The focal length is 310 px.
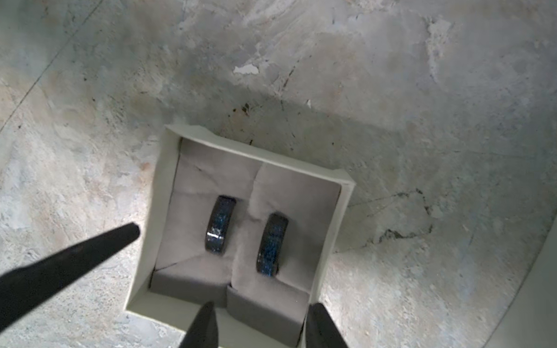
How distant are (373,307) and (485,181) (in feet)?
0.23

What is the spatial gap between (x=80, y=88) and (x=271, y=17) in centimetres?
10.1

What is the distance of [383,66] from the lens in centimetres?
13.5

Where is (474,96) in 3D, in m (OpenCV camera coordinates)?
(0.080, -0.030, 0.133)

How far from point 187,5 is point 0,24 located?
10.3 centimetres

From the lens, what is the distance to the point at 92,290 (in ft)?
0.54

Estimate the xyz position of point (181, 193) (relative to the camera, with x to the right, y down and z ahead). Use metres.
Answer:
(-0.046, 0.008, 0.146)

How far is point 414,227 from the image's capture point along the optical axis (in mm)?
144

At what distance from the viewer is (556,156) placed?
0.13 metres

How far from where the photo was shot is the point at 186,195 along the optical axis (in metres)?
0.15

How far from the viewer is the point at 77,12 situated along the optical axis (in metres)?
0.14

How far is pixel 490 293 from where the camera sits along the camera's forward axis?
0.14 meters

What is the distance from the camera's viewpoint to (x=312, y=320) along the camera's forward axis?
9.2 cm

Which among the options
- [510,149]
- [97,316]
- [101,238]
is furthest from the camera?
[97,316]

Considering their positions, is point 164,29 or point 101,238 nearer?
point 101,238

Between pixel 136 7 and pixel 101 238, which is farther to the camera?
pixel 136 7

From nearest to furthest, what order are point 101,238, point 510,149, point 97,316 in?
point 101,238, point 510,149, point 97,316

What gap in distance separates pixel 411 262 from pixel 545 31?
102 millimetres

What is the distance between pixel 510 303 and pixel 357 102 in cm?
10.1

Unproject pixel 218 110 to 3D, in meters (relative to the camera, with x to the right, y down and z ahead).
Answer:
(-0.028, -0.028, 0.144)

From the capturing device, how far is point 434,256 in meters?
0.14

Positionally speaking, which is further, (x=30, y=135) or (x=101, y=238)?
(x=30, y=135)

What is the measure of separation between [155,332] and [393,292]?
11.7 cm
